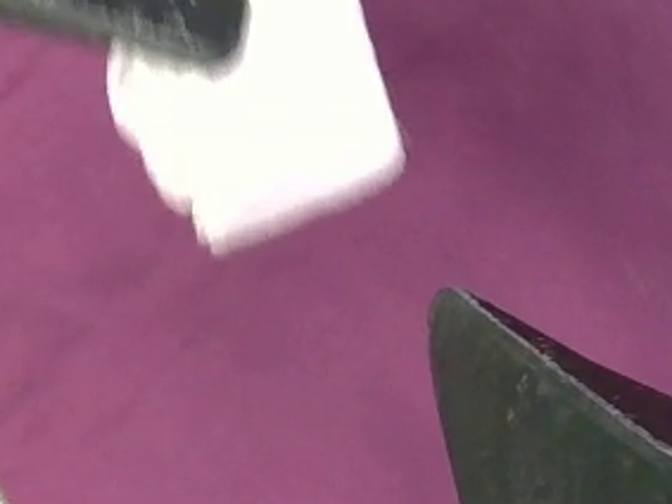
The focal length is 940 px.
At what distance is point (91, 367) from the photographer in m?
0.336

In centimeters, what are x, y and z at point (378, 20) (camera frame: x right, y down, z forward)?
(1.2, -6.8, 27.5)

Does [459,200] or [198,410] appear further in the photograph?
[198,410]

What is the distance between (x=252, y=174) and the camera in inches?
6.72

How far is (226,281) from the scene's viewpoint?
0.309 metres

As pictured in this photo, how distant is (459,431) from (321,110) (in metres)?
0.059

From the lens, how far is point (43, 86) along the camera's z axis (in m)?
0.325

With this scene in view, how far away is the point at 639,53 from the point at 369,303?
0.103 m

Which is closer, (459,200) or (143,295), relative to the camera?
(459,200)

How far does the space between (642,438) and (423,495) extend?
212mm

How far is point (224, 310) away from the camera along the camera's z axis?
1.022 feet

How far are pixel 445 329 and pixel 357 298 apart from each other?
144mm

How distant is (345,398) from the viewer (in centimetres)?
30.0

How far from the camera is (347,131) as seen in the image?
168mm

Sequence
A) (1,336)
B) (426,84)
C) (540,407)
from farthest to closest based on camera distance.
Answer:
1. (1,336)
2. (426,84)
3. (540,407)

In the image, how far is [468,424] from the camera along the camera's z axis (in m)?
0.137

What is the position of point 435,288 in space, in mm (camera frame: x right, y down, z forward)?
(28, 11, 283)

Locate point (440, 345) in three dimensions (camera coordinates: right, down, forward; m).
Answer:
(0.016, 0.015, 0.152)

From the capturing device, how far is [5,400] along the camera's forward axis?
1.167ft

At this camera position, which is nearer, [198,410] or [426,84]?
[426,84]

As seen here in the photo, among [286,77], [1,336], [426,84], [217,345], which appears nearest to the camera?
[286,77]

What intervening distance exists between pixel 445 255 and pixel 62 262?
14.2cm

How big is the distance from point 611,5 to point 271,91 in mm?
127
